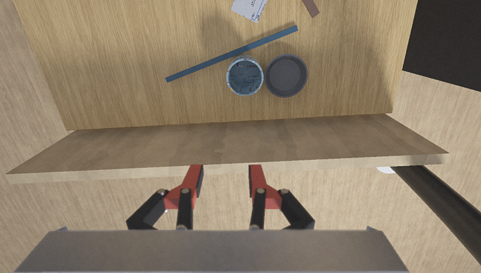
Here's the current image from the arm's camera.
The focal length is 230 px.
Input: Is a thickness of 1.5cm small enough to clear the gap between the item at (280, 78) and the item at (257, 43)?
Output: Yes
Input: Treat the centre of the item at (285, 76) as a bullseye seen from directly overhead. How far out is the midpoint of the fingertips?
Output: 9.7cm
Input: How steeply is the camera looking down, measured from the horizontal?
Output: 65°
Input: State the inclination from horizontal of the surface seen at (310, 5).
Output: 1°
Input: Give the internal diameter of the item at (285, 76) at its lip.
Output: 7.8cm
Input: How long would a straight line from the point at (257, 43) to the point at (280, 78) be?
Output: 8.2cm
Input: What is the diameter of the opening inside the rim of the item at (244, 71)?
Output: 6.0cm
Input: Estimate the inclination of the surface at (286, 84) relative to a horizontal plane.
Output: 0°
